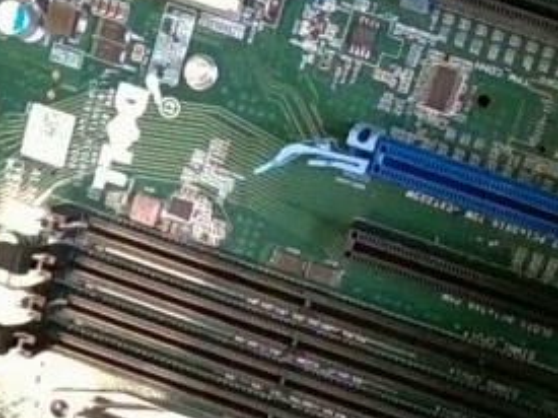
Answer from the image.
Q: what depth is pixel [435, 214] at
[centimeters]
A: 18.8
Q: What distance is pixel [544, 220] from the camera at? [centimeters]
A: 17.4
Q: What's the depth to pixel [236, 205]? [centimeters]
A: 19.6
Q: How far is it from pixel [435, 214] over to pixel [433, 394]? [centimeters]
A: 4.3
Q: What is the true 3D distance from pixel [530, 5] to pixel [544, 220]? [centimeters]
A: 4.6
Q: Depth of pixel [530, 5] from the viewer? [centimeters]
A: 17.3
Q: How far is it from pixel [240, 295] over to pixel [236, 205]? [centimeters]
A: 2.2
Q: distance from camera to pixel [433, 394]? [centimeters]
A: 18.6
